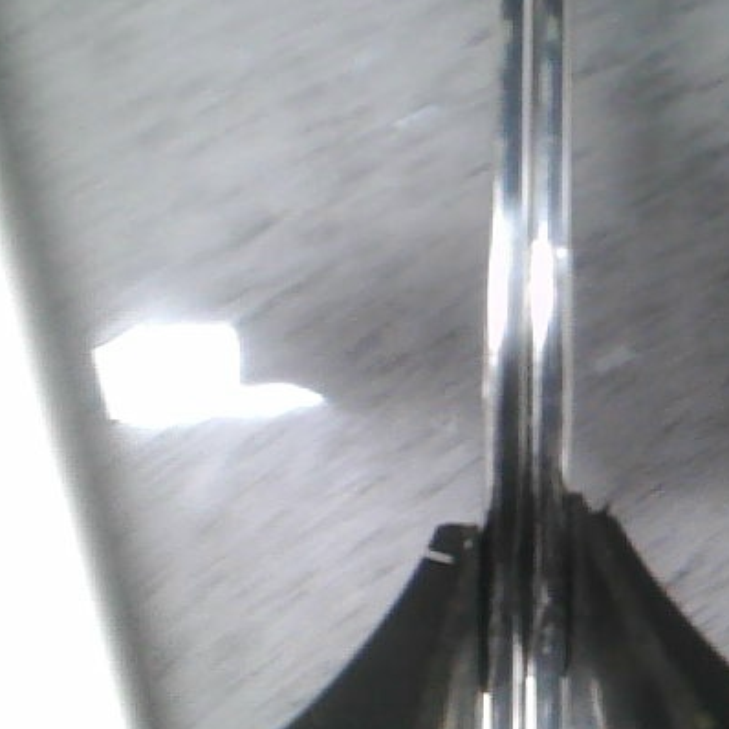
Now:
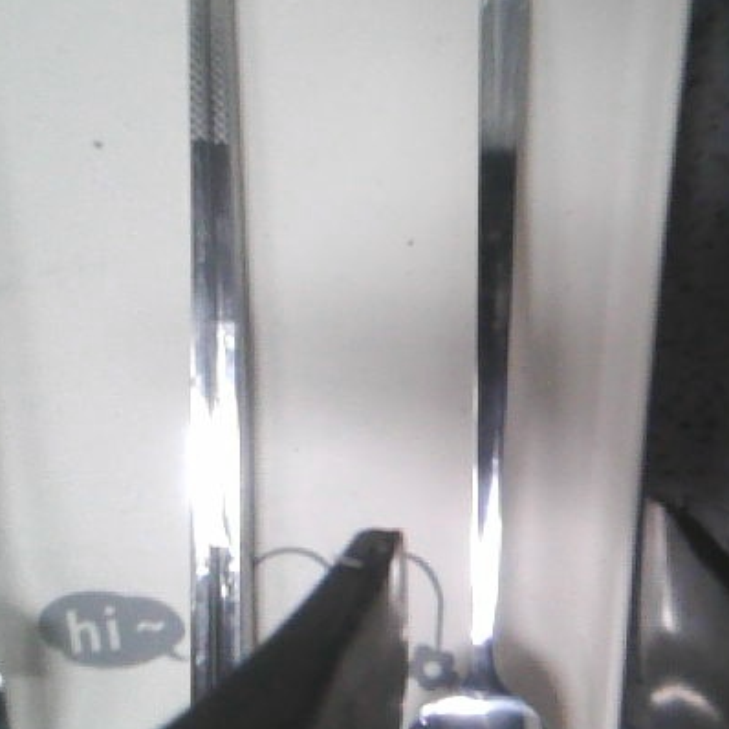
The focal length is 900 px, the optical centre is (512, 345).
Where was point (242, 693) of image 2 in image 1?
on the gripper
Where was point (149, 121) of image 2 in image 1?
out of view
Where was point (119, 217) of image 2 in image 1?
out of view
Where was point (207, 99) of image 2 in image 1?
out of view
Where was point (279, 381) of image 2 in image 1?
out of view
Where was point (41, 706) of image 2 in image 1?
out of view
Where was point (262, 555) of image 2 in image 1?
out of view
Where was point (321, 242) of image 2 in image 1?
out of view
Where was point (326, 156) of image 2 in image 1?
out of view
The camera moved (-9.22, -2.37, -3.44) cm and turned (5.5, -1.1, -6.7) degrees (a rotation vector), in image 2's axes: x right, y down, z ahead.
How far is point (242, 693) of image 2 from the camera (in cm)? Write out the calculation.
In image 1: it moves with the camera, so can't triangulate
Estimated depth ~ 7.6 cm
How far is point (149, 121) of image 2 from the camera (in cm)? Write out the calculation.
In image 1: out of view, so can't triangulate
Estimated depth ~ 18.3 cm
